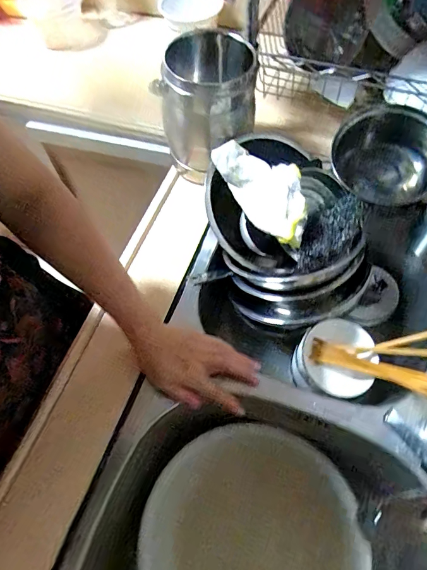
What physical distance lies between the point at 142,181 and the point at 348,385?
62.5 cm

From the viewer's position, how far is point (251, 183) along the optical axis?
530mm

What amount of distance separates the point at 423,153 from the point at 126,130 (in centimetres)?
54.0

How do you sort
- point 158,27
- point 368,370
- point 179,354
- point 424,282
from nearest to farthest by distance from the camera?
point 179,354
point 368,370
point 424,282
point 158,27

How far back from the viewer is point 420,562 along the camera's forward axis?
0.458 meters

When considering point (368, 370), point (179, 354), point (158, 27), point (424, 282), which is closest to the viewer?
point (179, 354)

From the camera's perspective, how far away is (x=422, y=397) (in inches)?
18.42

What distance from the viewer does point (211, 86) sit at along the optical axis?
1.666 ft

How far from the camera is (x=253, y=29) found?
59.4 cm

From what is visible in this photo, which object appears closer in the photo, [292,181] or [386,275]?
[292,181]

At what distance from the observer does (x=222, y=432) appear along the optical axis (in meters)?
0.570

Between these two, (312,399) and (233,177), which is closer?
(312,399)

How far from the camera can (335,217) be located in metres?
0.540

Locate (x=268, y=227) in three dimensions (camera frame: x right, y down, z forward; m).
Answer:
(0.074, -0.077, 0.513)

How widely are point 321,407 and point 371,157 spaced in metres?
0.420

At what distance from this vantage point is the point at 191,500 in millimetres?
553

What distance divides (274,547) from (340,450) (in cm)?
16.1

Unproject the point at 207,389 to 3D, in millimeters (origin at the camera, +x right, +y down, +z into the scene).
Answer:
(-7, 130, 475)

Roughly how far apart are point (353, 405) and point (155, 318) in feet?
0.886

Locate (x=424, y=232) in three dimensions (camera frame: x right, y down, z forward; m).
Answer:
(0.309, -0.077, 0.560)

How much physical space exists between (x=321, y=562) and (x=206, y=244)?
461 millimetres

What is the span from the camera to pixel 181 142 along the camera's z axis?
23.24 inches
